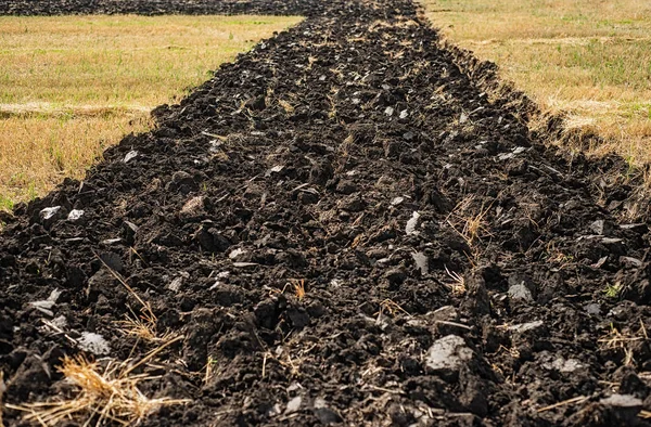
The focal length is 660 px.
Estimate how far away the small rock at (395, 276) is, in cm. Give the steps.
Edge pixels: (384, 276), (405, 276)
True span ≈ 16.4 cm
Apparent span = 405 - 384 = 21 px
Depth = focal length · true span / apparent span = 660 · 16.4 / 21 = 515.4 cm
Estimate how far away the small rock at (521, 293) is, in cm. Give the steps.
Edge pixels: (507, 292), (531, 292)
True span ≈ 18.3 cm
Apparent span = 531 - 507 = 24 px
Depth = focal length · true span / apparent span = 660 · 18.3 / 24 = 503.2 cm
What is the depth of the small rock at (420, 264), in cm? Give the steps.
Edge pixels: (417, 252), (426, 273)
True span ≈ 19.4 cm
Apparent span = √((426 - 417)² + (273 - 252)²) = 23 px
Depth = focal length · true span / apparent span = 660 · 19.4 / 23 = 556.7 cm
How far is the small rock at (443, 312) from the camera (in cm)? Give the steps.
Edge pixels: (428, 316), (458, 314)
True span ≈ 20.1 cm
Apparent span = √((458 - 428)² + (316 - 314)²) = 30 px
Depth = focal length · true span / apparent span = 660 · 20.1 / 30 = 442.2 cm
